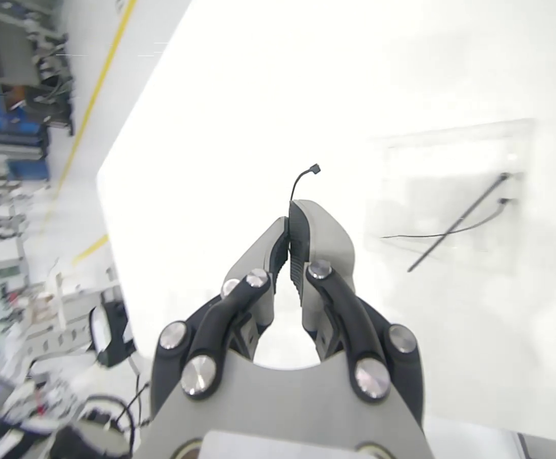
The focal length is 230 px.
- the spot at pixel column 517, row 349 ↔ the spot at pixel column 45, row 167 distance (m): 5.5
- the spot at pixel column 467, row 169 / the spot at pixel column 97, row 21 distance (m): 3.3
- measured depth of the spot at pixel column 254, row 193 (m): 0.3
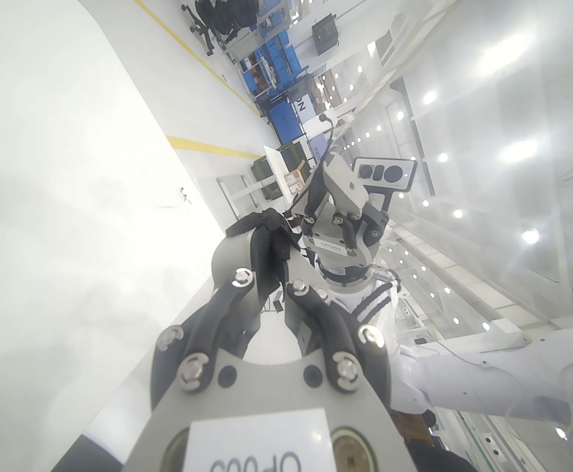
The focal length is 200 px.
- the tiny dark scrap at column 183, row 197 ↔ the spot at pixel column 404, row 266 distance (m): 6.5
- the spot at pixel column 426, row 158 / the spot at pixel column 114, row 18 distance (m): 6.1
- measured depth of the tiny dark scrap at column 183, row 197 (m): 0.5
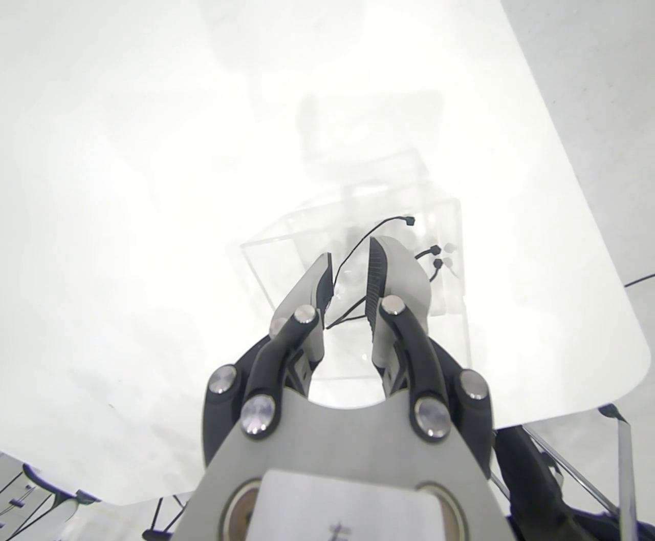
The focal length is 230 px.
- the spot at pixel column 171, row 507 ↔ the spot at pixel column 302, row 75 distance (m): 4.0
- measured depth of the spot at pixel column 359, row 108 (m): 0.1
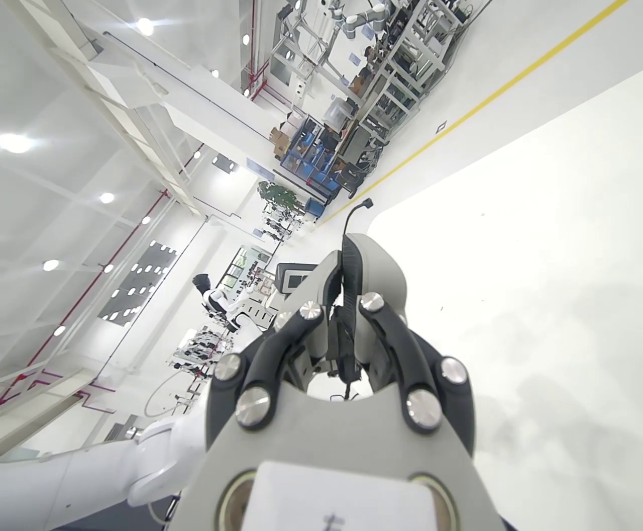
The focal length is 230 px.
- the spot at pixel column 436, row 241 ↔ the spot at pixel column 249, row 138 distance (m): 5.0
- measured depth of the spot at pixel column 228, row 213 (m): 6.8
